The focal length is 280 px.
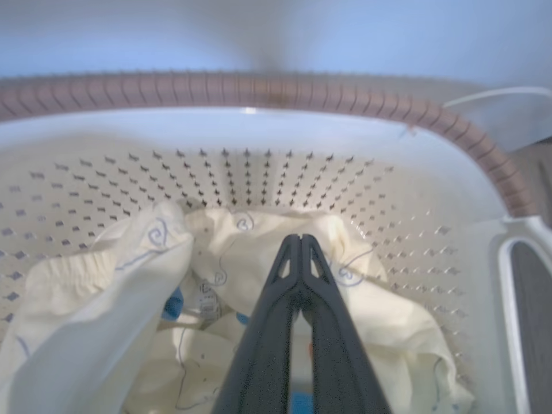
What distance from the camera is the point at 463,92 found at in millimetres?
138

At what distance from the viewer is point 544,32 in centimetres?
9.2

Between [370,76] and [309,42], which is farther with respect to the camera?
[370,76]

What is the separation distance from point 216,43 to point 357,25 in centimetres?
4.9

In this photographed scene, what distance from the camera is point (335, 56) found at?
0.106 meters

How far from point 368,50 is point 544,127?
193 millimetres

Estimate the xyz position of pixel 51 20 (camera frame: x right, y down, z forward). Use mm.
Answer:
(-67, -56, 85)

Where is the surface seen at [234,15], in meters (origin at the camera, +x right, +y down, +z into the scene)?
(-0.013, -0.059, 0.086)

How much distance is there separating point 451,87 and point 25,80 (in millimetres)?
189

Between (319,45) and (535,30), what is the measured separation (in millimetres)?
82

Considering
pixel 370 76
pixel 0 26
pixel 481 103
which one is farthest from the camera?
pixel 481 103

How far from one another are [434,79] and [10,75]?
0.581 ft

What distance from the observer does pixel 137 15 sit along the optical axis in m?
0.085

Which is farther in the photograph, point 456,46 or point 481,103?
point 481,103

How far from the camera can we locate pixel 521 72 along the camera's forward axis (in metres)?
0.120

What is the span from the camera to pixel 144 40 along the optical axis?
9.5cm

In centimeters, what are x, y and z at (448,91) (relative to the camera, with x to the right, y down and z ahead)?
(8.9, -6.0, 13.6)

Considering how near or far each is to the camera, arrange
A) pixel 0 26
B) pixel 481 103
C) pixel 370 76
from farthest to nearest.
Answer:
pixel 481 103, pixel 370 76, pixel 0 26

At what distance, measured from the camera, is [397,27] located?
0.092m

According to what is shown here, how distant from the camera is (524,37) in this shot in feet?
0.311

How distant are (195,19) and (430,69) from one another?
0.098 metres

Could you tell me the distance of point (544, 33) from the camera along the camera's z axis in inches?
3.62
